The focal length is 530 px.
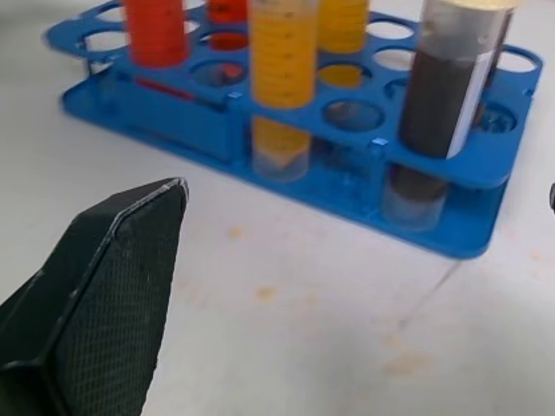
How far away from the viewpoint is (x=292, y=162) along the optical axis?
9.86 inches

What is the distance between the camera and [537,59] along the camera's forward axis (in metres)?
0.277

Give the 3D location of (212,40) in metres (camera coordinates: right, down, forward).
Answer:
(-0.036, -0.093, 0.288)

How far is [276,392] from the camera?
180mm

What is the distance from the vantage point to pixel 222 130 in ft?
0.816

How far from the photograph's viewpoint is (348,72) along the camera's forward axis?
26.6 cm

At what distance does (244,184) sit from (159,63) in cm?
7.1

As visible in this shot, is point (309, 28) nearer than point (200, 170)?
Yes

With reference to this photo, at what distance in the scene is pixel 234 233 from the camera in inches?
9.23

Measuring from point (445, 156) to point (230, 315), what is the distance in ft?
0.344

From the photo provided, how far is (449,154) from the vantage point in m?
0.207

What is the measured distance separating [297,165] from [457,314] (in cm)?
10.0

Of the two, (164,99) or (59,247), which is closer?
(59,247)

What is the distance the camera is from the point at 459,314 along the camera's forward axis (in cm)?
20.2

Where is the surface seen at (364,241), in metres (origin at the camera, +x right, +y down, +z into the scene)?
(0.038, 0.015, 0.231)

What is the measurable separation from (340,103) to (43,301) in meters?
0.193

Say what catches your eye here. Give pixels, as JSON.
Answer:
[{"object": "rack", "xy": [459, 192]}]

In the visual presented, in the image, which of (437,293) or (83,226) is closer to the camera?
(83,226)
